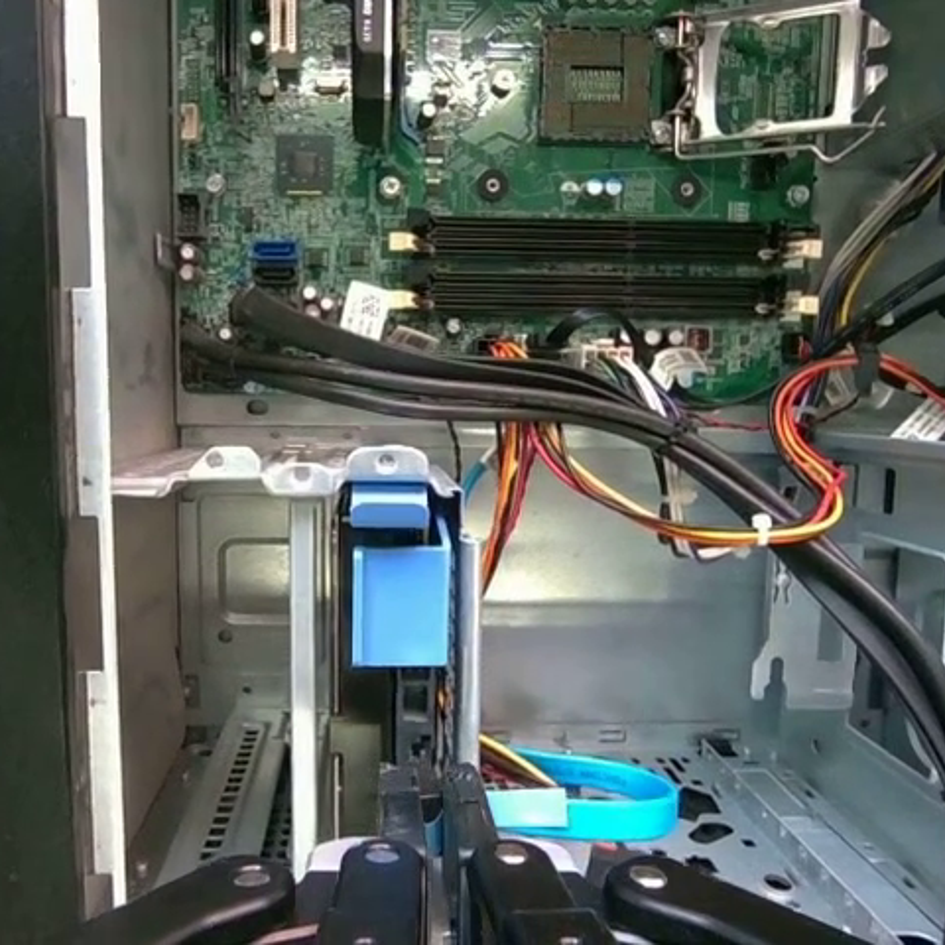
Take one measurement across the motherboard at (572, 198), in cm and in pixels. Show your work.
Real size ≈ 24.1 cm
Edges: (176, 198), (810, 198)
Size in pixels = 810 − 176 = 634 px
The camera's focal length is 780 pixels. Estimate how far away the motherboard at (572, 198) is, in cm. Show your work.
Depth = focal length × real size ÷ size in pixels = 780 × 24.1 ÷ 634 = 29.6 cm
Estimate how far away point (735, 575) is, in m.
0.333
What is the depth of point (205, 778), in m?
0.271
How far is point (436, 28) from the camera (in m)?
0.289
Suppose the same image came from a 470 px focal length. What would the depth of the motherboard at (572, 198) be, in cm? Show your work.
Depth = focal length × real size ÷ size in pixels = 470 × 24.1 ÷ 634 = 17.9 cm
